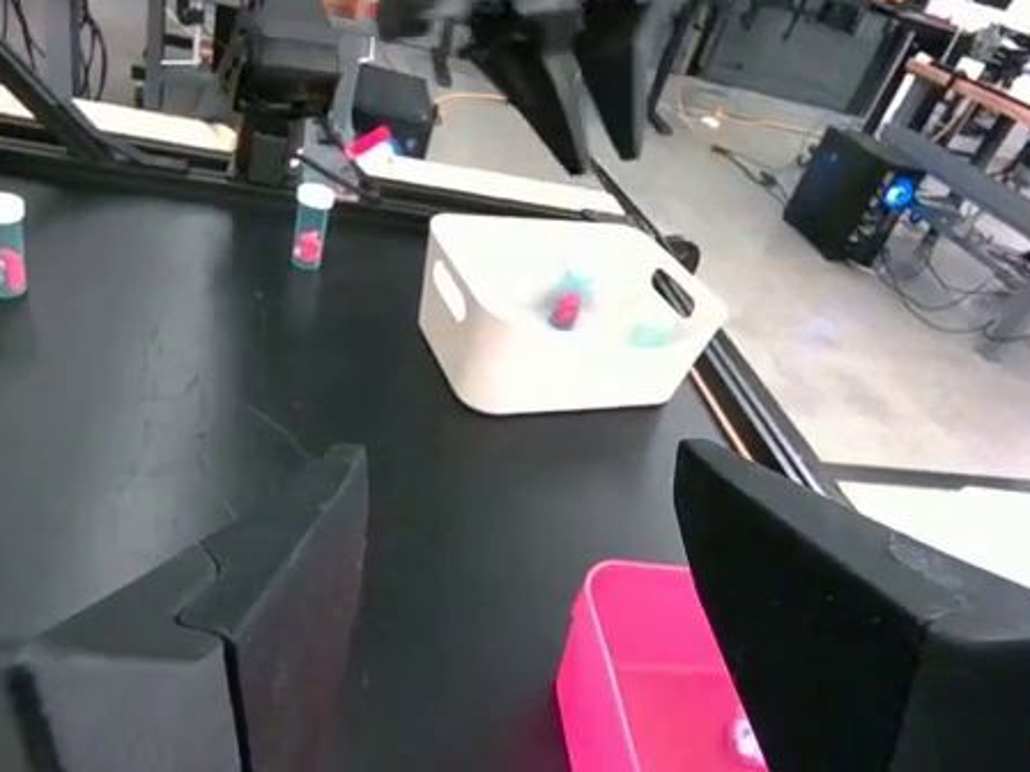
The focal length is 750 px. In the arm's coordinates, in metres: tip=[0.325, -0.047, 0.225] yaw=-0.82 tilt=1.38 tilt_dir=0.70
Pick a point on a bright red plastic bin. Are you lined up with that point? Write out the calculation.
Bright red plastic bin: at (647, 695)
Spot straight below the gripper: below the image
Error right in the image ≈ 0.133 m
Error up in the image ≈ 0.130 m
Image right, in the arm's axes = (cos(yaw), sin(yaw)) = (cos(-0.82), sin(-0.82)) = (0.682, -0.731)
Image up, in the arm's axes = (-sin(yaw), cos(yaw)) = (0.731, 0.682)
Move = error right * image right + error up * image up = 0.133 * (0.682, -0.731) + 0.130 * (0.731, 0.682) = (0.186, -0.009) m
Target = tip + move = (0.325, -0.047) + (0.186, -0.009) = (0.511, -0.056) m
Length of the move = sqrt(0.186^2 + (-0.009)^2) = 0.186 m
Lined up (within 0.02 m)? 0.186 >= 0.02, so no
